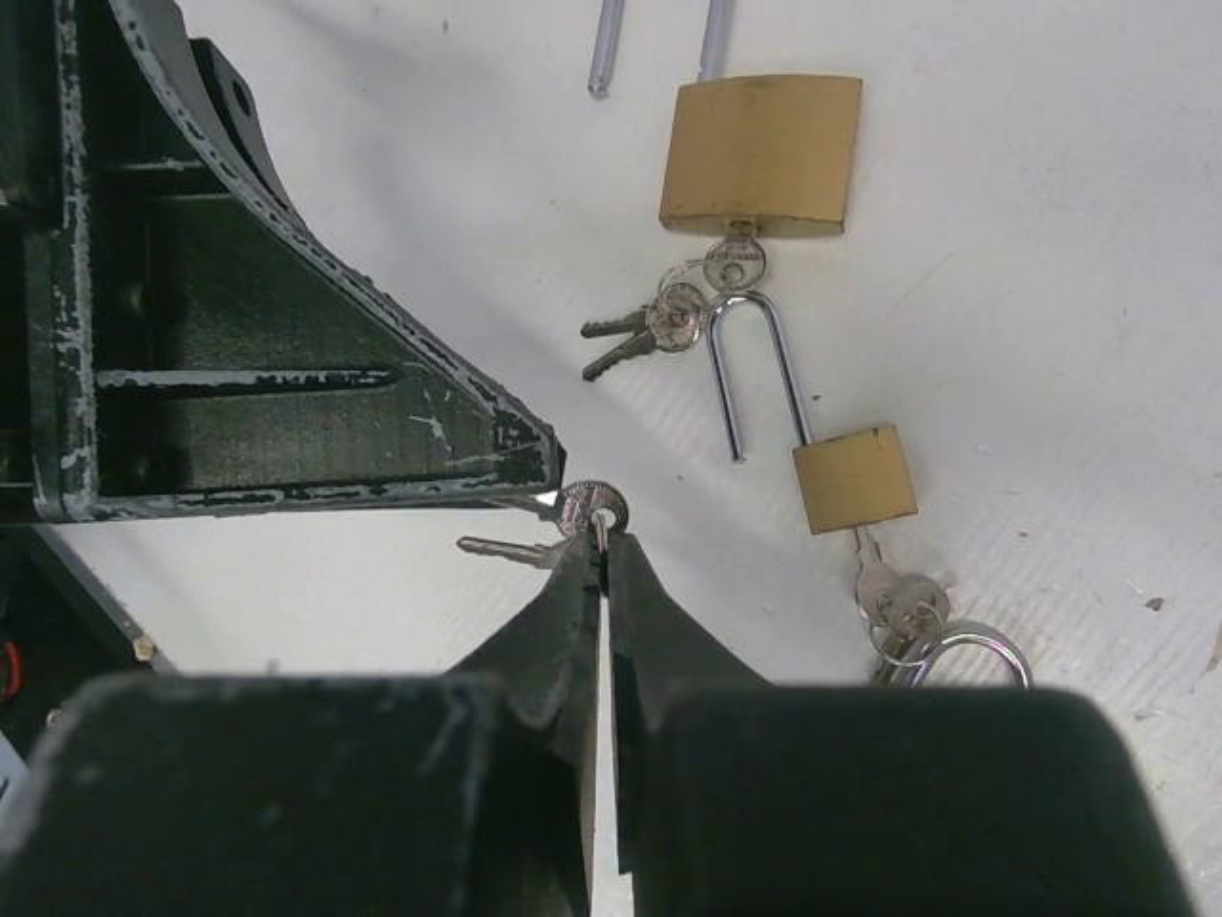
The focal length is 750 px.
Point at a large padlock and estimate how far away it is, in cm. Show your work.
Pixel: (760, 153)
Edges: (670, 152), (852, 157)
Size in the image = sqrt((852 - 670)^2 + (157 - 152)^2) = 182 px
True size ≈ 5.5 cm
Distance = focal length * true size / size in the image = 750 * 5.5 / 182 = 22.7 cm
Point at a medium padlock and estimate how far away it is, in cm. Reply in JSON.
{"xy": [854, 478], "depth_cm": 20.9}
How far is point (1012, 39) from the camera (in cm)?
21.7
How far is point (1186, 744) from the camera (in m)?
0.188
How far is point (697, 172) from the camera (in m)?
0.228
